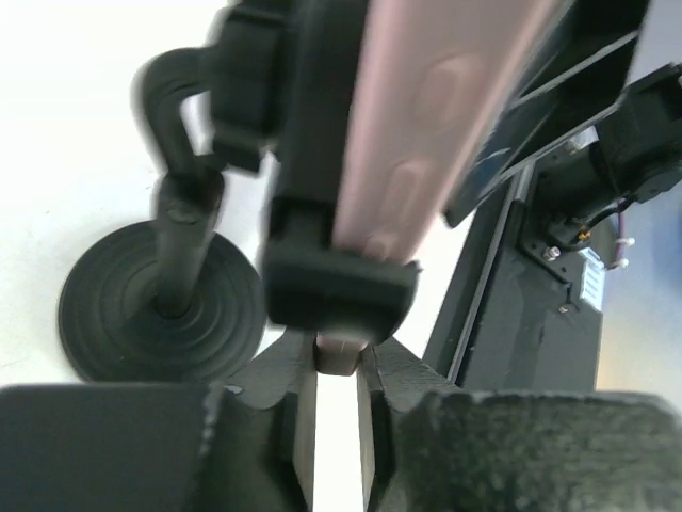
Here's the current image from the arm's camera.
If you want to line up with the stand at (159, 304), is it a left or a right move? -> Left, judging by the image.
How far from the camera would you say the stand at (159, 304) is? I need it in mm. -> The stand at (159, 304) sits about 229 millimetres away.
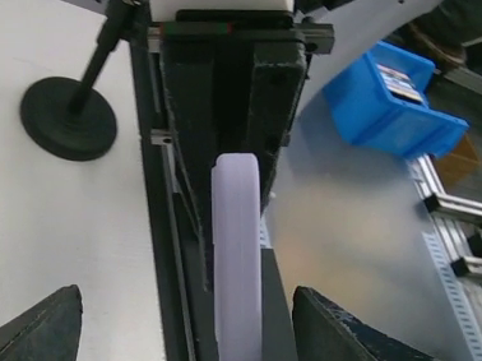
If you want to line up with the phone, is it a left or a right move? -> Right, judging by the image.
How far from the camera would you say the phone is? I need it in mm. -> The phone sits about 141 millimetres away.
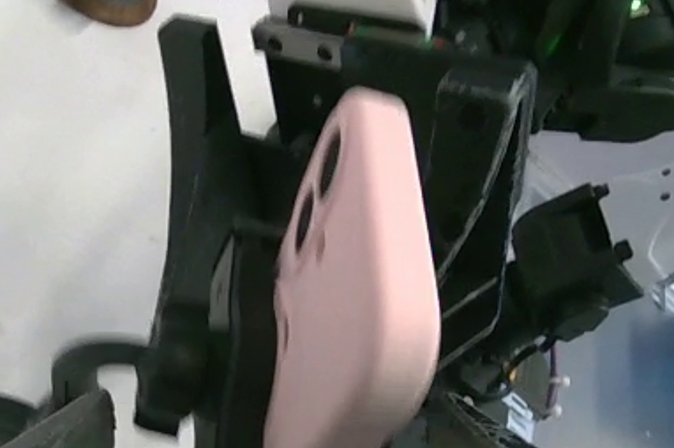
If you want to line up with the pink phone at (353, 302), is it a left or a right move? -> Right, judging by the image.
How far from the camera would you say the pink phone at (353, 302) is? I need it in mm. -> The pink phone at (353, 302) sits about 120 millimetres away.
